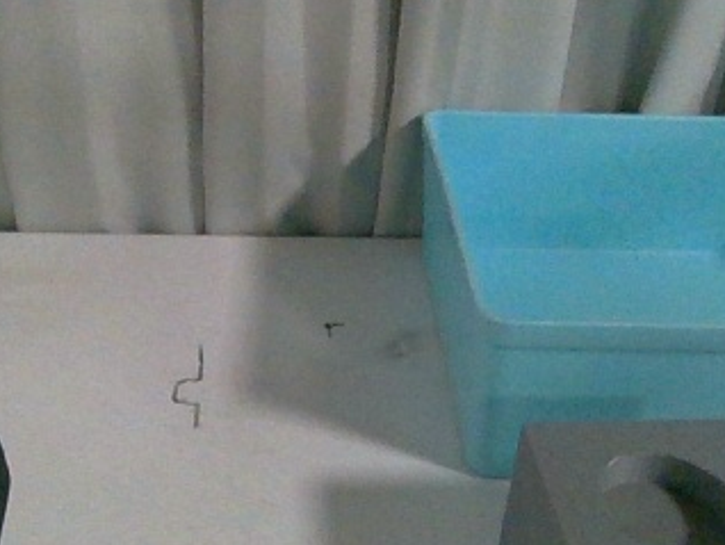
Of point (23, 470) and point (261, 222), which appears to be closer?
point (23, 470)

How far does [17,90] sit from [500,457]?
1.217 feet

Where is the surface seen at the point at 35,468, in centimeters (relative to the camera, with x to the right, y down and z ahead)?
(-16.6, 10.0, 45.0)

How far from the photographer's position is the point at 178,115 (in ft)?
1.939

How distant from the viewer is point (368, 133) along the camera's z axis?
0.606 meters

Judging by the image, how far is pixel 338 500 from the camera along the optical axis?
449mm

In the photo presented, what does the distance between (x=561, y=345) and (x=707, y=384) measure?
7.4 centimetres

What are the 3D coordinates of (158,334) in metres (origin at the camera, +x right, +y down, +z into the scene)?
(-0.125, 0.038, 0.547)

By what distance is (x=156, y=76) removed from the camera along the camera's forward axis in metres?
0.572

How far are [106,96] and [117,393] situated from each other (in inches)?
7.81

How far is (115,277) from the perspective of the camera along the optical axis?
59.3 centimetres

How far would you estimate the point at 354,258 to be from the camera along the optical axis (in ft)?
2.070

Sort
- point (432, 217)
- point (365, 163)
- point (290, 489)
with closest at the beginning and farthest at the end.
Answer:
point (290, 489), point (432, 217), point (365, 163)

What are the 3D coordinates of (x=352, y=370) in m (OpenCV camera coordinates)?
(-0.007, 0.057, 0.532)

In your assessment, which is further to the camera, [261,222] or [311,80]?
[261,222]

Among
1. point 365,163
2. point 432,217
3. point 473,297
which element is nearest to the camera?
point 473,297

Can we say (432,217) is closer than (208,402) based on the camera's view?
No

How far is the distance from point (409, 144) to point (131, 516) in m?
0.304

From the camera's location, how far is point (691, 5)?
58.0 centimetres

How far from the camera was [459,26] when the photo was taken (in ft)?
1.849

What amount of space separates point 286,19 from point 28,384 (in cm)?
26.5

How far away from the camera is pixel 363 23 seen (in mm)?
560

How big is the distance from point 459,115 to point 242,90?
0.140 m
